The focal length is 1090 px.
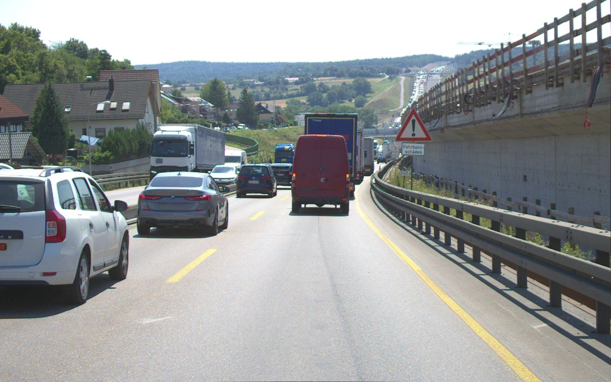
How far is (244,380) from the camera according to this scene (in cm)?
789

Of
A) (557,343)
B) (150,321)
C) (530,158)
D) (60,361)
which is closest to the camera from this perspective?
(60,361)

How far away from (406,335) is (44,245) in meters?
3.76

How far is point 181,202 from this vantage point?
23480mm

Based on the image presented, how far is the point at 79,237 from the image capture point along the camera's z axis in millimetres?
11621

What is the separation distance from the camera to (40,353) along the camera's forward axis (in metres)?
8.84

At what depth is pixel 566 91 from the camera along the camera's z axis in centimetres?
2765

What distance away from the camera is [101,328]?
10499mm

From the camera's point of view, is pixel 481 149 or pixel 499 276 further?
pixel 481 149

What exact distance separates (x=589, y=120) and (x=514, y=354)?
62.2ft

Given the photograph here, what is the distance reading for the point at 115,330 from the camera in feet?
33.6

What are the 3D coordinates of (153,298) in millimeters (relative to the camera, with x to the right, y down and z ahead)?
(-1767, 1304, 12856)

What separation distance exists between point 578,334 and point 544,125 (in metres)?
22.9

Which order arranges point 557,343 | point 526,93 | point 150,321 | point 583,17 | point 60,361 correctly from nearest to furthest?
point 60,361 → point 557,343 → point 150,321 → point 583,17 → point 526,93

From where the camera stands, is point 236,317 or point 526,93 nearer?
point 236,317

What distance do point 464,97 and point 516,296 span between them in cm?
3497

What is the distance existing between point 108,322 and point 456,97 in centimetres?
4103

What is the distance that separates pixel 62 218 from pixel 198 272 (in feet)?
15.7

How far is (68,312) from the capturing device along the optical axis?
11545 mm

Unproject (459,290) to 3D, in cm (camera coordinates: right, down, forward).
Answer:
(198, 131, 1386)

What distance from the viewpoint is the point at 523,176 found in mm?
39882

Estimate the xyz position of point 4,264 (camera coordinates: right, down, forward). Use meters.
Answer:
(-2.98, 0.77, 10.87)

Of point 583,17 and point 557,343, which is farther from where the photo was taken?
point 583,17
